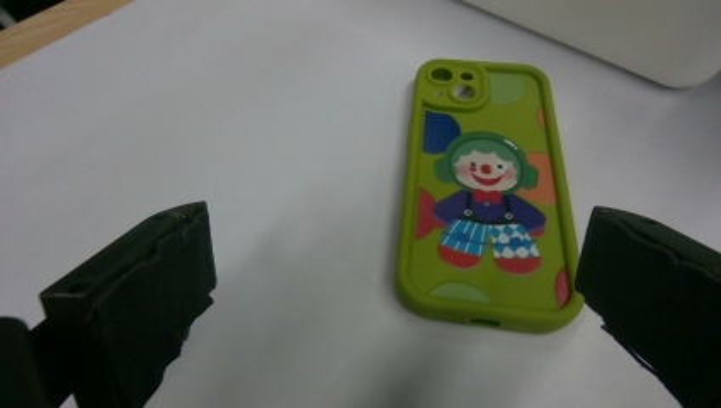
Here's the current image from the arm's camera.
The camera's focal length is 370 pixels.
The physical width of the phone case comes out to 7.5 centimetres.
